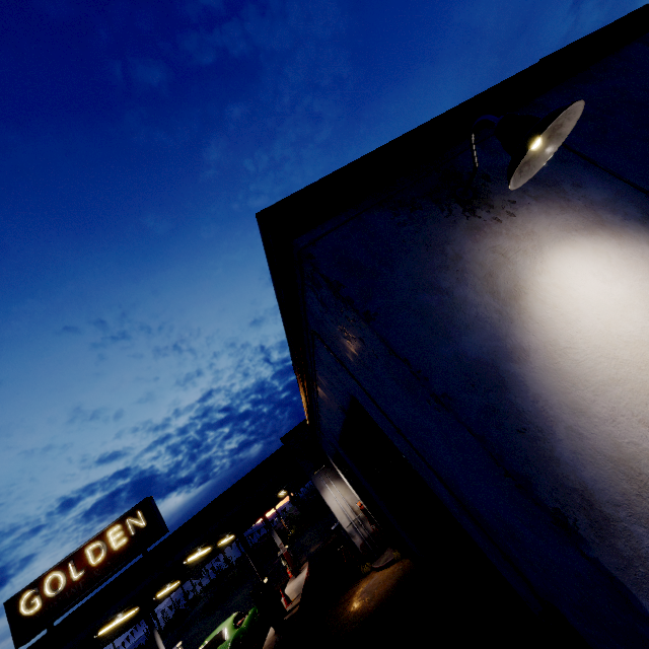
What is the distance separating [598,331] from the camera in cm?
179

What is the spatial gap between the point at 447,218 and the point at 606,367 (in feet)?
4.03

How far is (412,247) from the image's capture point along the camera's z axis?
80.7 inches

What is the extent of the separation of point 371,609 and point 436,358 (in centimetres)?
924

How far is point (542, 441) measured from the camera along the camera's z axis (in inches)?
60.1

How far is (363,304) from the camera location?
6.11 feet

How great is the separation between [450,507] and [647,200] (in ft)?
8.59

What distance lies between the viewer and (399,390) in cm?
201

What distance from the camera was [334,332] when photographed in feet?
7.93

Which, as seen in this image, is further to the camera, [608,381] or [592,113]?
[592,113]

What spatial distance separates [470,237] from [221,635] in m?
16.2

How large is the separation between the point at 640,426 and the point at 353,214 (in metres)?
1.90

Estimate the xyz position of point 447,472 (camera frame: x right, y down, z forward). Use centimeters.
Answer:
(81, 97, 213)

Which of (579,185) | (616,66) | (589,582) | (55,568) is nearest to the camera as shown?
(589,582)

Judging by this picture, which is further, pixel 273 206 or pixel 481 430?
pixel 273 206

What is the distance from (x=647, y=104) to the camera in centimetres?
274

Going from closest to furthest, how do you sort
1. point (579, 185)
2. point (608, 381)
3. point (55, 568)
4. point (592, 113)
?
point (608, 381) → point (579, 185) → point (592, 113) → point (55, 568)

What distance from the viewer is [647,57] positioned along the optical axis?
309 cm

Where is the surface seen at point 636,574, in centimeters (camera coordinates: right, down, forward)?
(125, 100, 130)

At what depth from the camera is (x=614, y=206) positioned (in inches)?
87.1

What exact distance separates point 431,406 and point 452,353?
31 centimetres

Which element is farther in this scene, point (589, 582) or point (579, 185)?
point (579, 185)

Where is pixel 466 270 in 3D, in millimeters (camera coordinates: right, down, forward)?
(866, -330, 1972)
